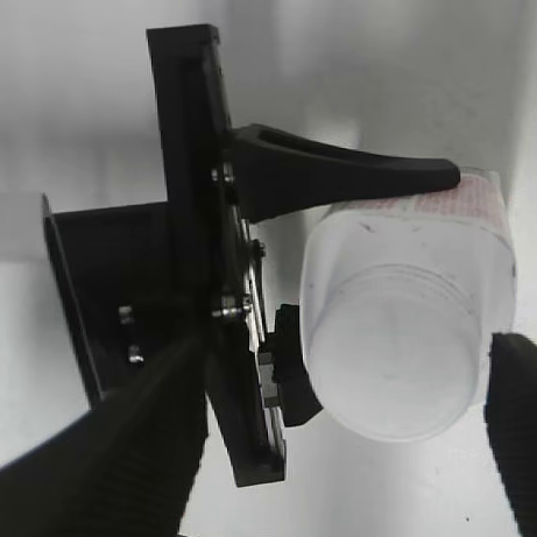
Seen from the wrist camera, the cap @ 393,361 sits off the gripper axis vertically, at 0.2cm up.
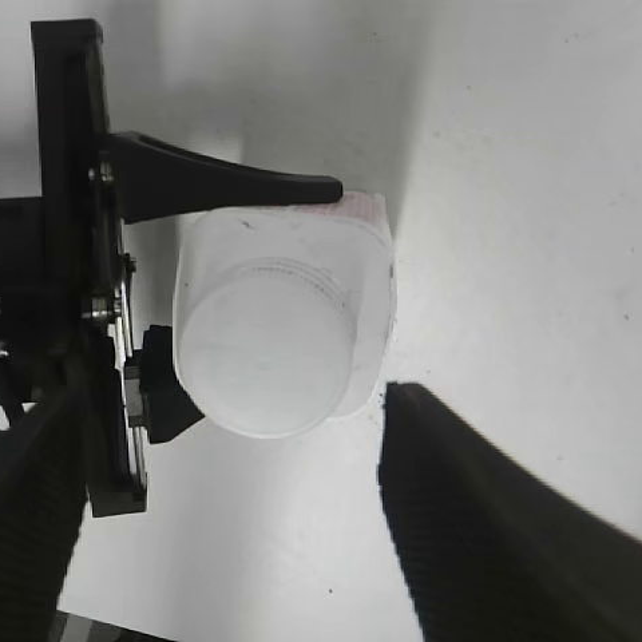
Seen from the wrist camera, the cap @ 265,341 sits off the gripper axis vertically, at 0.6cm up.
